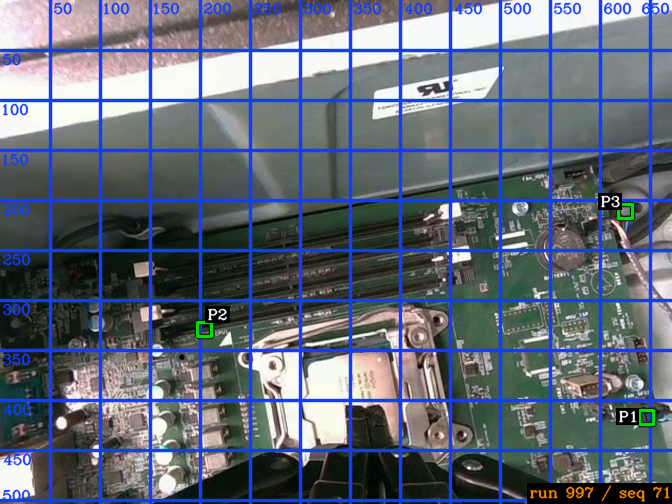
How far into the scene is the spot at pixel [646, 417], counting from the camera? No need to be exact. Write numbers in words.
seven inches
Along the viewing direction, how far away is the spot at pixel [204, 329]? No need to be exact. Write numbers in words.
eight inches
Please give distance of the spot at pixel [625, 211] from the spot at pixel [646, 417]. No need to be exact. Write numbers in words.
four inches
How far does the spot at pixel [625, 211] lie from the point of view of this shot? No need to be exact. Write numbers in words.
nine inches
